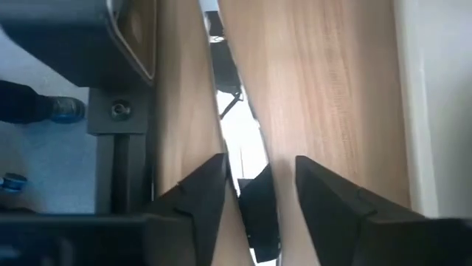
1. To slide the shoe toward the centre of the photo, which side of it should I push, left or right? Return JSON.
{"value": "left"}
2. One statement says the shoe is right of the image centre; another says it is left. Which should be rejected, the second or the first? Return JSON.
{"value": "the first"}
